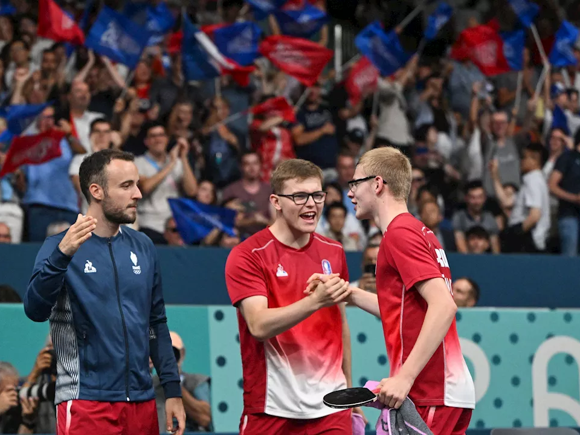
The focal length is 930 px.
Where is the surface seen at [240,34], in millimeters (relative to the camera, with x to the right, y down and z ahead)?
(-651, -2397, 12230)

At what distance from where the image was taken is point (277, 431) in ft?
17.5

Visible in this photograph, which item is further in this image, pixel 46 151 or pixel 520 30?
pixel 520 30

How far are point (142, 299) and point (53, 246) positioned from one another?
0.57m

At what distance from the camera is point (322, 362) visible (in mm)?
5431

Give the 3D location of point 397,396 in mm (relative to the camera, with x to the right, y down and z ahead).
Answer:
(493, 821, 4290)

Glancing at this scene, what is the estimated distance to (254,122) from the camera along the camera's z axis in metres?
12.2

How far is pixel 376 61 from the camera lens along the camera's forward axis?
523 inches

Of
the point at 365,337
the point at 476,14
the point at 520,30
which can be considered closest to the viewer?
the point at 365,337

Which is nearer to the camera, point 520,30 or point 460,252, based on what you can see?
point 460,252

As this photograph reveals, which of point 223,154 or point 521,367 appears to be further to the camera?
point 223,154

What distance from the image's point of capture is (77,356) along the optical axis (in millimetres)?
4974

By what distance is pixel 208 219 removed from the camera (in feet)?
35.2

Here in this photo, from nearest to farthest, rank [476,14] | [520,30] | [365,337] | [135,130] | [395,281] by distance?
[395,281]
[365,337]
[135,130]
[520,30]
[476,14]

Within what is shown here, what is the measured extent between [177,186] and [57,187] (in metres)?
1.43

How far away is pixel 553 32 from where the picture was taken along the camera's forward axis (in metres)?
15.8

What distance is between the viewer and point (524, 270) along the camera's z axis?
1154 cm

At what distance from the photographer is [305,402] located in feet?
17.4

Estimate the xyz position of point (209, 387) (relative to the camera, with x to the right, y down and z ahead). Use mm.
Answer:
(-690, 1456, 8011)

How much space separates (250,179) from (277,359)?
19.9ft

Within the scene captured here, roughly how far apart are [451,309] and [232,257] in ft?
4.94

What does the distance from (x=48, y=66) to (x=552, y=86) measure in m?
8.15

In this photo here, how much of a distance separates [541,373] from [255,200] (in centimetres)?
398
